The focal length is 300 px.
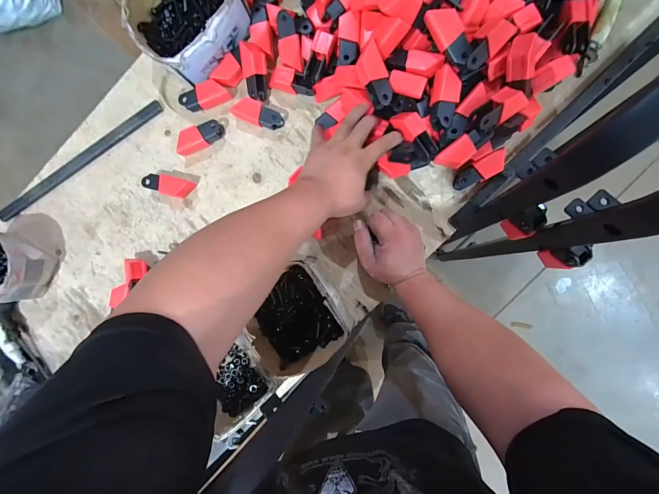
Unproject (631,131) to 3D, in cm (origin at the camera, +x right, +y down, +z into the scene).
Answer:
(20.7, -7.9, 20.9)

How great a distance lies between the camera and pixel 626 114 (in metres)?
0.209

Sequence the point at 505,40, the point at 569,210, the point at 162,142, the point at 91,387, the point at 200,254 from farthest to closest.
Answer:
1. the point at 162,142
2. the point at 505,40
3. the point at 569,210
4. the point at 200,254
5. the point at 91,387

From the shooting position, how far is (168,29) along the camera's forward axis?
1.697 ft

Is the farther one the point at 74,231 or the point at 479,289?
the point at 479,289

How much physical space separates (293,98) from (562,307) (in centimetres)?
137.2

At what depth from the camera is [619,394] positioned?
129.2cm

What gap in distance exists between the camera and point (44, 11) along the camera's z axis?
4.770 ft

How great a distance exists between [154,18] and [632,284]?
6.030 ft

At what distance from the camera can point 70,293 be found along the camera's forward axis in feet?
1.884

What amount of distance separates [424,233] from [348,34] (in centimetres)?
33.4

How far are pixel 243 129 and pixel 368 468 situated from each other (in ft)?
1.746

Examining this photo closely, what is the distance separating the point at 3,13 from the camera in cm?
134.0

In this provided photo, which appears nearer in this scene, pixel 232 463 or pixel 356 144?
pixel 232 463

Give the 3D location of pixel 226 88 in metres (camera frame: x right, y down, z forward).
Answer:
(-0.178, -0.274, 0.527)

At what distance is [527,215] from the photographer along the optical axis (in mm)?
355

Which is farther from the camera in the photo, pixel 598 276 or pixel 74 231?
pixel 598 276

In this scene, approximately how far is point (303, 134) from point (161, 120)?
26.1 cm

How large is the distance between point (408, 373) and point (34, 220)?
89.6 cm

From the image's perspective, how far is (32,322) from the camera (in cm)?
57.9

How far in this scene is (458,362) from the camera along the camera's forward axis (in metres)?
0.348

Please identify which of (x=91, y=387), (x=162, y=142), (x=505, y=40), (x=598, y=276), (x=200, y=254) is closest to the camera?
(x=91, y=387)

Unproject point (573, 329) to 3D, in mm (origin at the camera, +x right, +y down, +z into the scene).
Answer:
(1021, 346, 1275)
